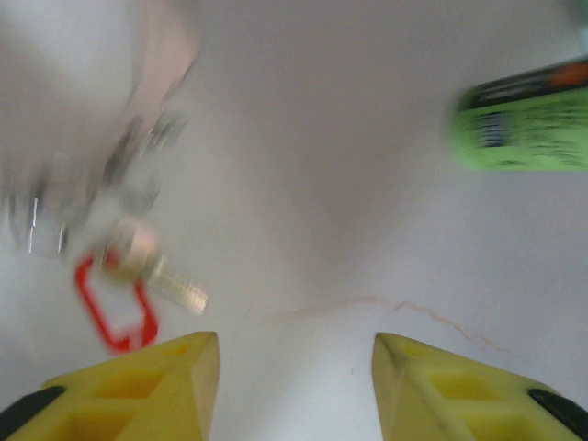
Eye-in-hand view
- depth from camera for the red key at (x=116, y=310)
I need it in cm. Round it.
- Its depth is about 15 centimeters.
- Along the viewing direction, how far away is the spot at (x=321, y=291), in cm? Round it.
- Its depth is about 19 centimeters.
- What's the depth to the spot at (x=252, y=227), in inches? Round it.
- Close to 7 inches.
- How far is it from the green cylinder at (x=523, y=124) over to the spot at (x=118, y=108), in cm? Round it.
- Around 18 centimeters.
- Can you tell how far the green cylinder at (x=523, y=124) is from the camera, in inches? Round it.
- Close to 6 inches.
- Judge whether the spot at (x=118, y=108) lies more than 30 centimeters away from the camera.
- no
